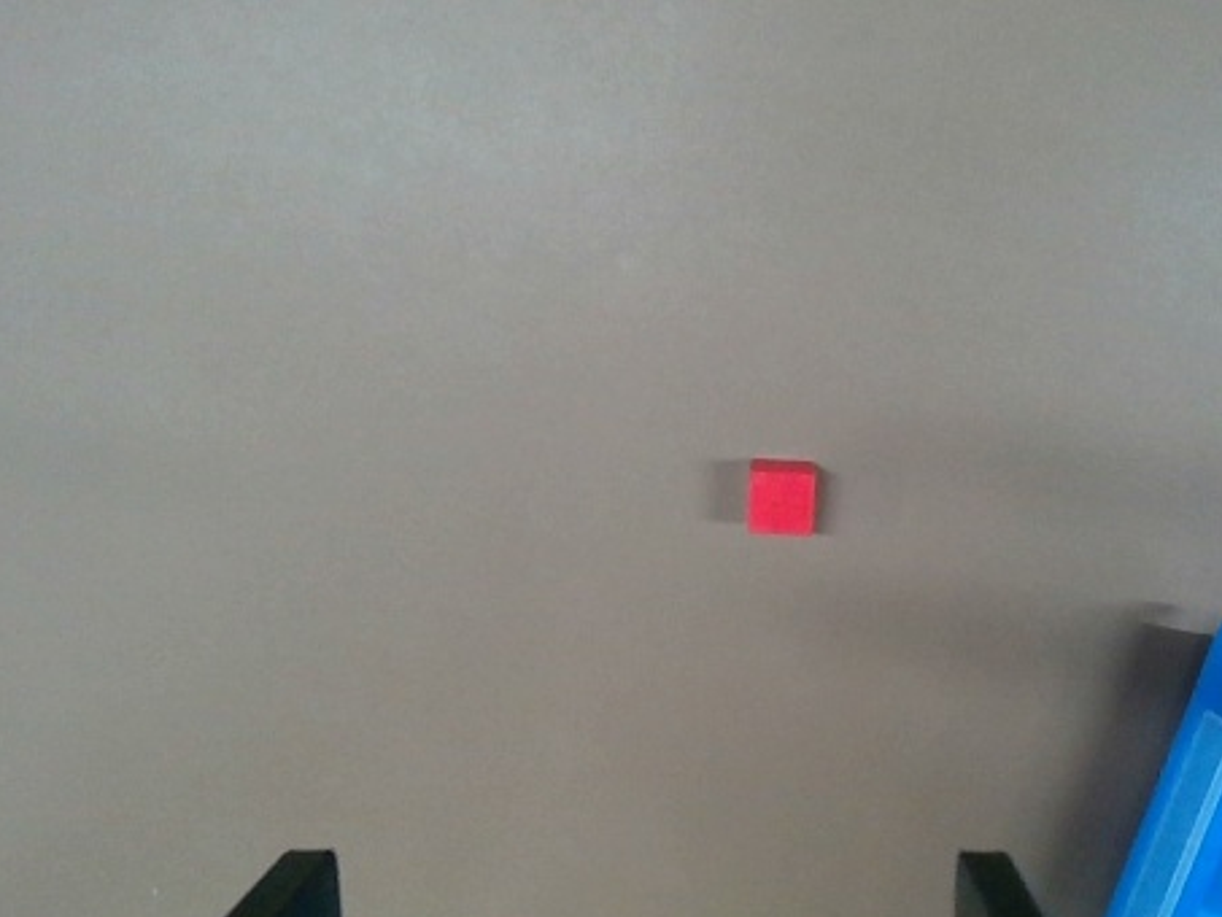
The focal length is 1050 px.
required jaw opening for the red cube - 4 cm
depth at the red cube - 56 cm
